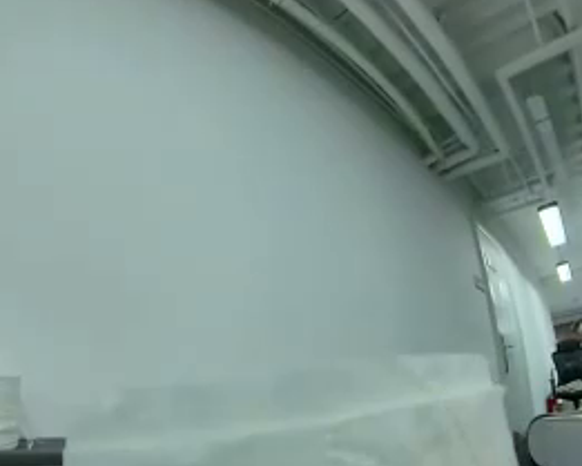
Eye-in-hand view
Prompt: Could you estimate how far pixel (462, 342) is from the camera? No need to be exact.
Response: The camera is 1.7 m from pixel (462, 342).

Prompt: What's the z-distance of pixel (246, 302) from the camera? No need to be exact.
Response: Close to 0.8 m.

Prompt: What is the direct line distance between pixel (462, 342) and pixel (166, 25)? No need to be exact.
Response: About 1.9 m.

Prompt: Is pixel (554, 382) less than 2 m away from where the picture was taken? (yes/no)
Response: No

